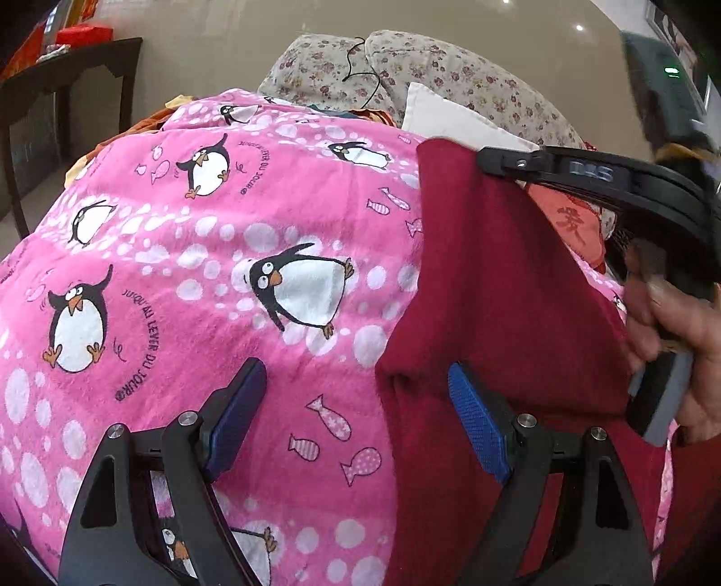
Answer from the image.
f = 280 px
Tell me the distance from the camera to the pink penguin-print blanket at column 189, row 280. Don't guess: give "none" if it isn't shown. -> 12.4 cm, roughly.
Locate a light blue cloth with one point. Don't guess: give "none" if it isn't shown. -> none
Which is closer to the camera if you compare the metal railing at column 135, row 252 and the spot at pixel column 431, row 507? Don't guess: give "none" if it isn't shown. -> none
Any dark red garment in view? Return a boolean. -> True
